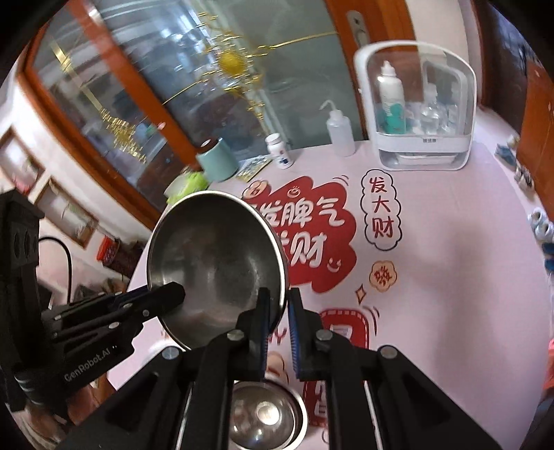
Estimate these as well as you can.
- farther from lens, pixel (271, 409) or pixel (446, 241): Pixel (446, 241).
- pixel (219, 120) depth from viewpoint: 24.0 inches.
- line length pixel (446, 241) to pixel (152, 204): 58.4 inches.
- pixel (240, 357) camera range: 2.8 inches.
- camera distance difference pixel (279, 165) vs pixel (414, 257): 10.1 inches.
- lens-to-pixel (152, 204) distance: 47.9 inches.
